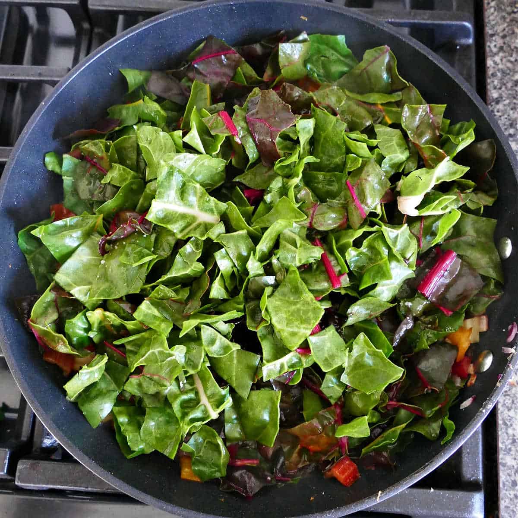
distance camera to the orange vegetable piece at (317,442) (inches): 19
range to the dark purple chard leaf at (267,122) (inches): 19
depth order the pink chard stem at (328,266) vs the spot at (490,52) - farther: spot at (490,52)
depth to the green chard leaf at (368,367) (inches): 18
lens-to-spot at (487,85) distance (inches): 22
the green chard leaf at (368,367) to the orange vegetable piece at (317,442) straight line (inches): 2
